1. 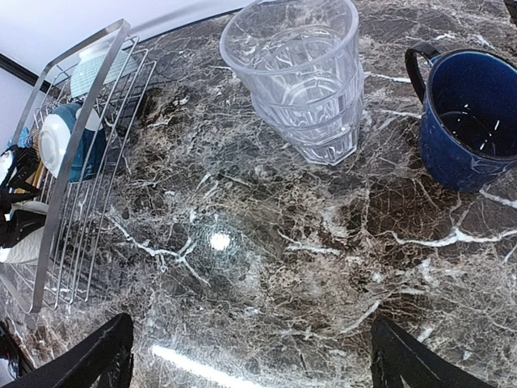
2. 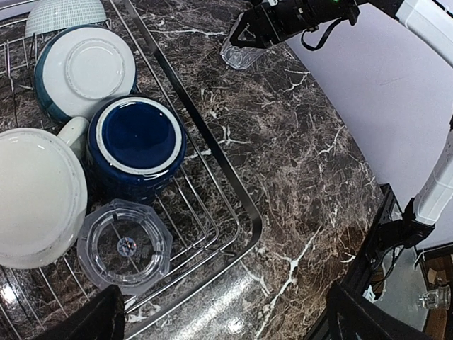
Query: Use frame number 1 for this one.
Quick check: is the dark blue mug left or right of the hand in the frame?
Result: right
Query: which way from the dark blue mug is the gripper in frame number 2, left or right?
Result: right
